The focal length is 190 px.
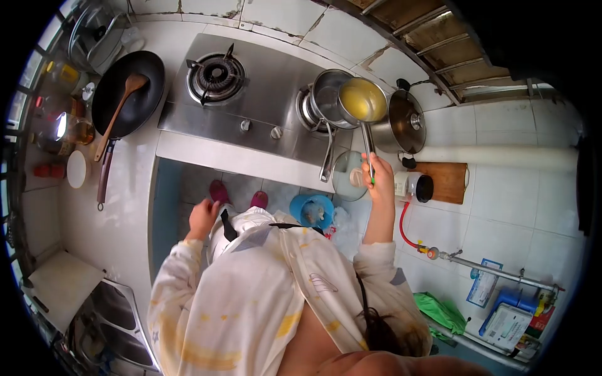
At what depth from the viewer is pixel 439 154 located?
65.2 centimetres

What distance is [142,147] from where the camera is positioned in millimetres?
468

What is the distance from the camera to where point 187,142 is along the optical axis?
20.61 inches

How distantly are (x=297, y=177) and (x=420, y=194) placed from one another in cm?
50.6

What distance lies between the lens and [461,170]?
601 mm

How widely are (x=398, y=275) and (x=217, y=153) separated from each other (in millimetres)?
597

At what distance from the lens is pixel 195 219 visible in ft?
1.539

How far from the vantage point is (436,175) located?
0.709 m

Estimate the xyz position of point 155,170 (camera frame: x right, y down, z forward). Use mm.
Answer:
(-471, -54, 511)

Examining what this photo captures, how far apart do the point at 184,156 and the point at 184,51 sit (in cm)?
39.6

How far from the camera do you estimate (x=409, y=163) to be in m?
0.674

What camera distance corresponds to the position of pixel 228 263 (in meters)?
0.267

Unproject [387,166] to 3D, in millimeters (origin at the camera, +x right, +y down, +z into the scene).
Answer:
(206, -45, 408)

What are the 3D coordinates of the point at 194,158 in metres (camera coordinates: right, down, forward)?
(-0.323, -0.087, 0.539)

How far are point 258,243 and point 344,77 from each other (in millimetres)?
547

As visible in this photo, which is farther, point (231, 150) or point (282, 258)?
point (231, 150)

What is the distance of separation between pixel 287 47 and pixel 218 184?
97.1cm

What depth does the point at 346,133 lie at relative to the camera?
2.401ft

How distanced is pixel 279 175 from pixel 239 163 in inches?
5.34
